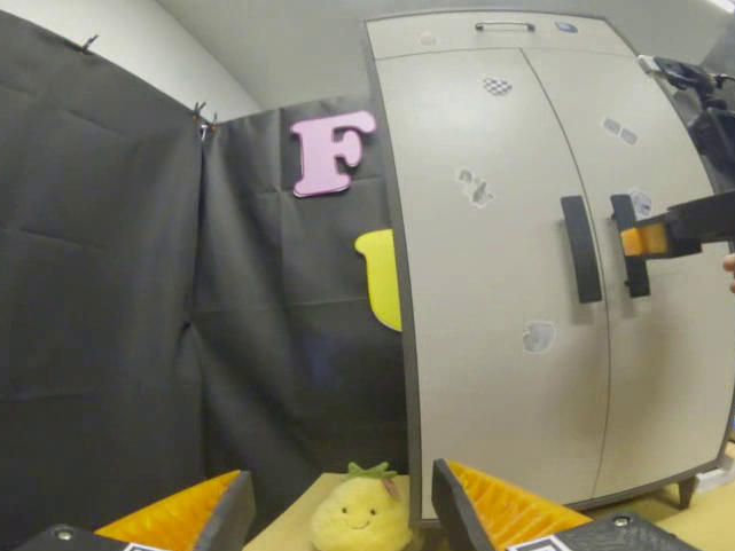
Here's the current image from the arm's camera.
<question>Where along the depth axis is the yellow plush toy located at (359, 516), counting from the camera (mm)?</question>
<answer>519 millimetres.</answer>
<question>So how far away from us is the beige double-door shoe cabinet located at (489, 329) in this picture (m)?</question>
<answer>0.468 metres or so.</answer>
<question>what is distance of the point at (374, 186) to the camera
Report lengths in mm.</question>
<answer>Maybe 1048 millimetres.</answer>
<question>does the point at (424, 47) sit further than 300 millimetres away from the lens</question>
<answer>Yes.</answer>
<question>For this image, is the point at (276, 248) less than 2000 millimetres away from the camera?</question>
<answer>Yes.</answer>
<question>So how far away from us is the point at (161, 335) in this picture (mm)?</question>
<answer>It's roughly 919 millimetres from the lens.</answer>
